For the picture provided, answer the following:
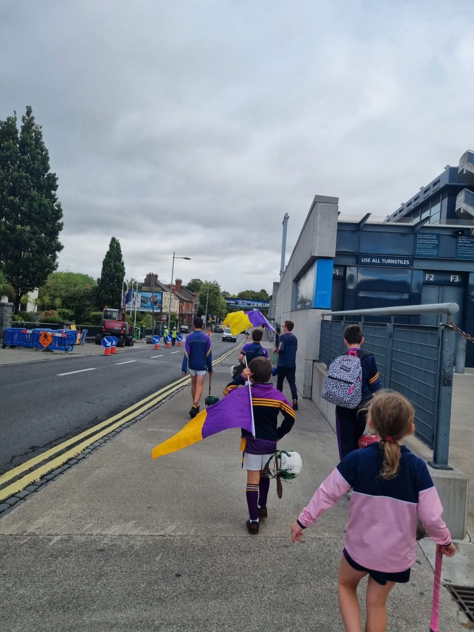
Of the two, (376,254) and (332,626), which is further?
(376,254)

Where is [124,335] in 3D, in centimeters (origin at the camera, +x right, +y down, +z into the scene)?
(-838, 145, 3388)

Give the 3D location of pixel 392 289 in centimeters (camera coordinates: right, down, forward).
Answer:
(472, -80, 1386)

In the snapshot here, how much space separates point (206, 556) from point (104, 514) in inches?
45.7

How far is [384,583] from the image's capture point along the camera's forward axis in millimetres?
2203

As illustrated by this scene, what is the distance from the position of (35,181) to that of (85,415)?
32.3m

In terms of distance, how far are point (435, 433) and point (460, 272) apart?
12.2 metres

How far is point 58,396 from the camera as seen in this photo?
1014 cm

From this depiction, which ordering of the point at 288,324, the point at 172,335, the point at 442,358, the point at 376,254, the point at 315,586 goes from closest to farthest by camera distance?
the point at 315,586 → the point at 442,358 → the point at 288,324 → the point at 376,254 → the point at 172,335

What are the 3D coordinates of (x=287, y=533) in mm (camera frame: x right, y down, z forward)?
(433, 1857, 3902)

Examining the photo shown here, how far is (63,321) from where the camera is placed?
114 ft

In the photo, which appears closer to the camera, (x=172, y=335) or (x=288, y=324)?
(x=288, y=324)

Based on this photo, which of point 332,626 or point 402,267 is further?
point 402,267

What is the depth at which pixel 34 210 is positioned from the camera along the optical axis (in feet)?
115

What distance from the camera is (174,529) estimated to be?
3.85 metres

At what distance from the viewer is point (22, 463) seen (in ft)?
18.1

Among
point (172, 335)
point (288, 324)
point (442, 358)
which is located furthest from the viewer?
point (172, 335)

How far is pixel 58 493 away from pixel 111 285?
55851 mm

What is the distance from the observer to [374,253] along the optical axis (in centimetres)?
1373

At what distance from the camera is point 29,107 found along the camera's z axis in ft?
116

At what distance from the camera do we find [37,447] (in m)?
6.23

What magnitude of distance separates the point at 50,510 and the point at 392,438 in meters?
3.33

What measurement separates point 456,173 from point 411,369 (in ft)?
96.7
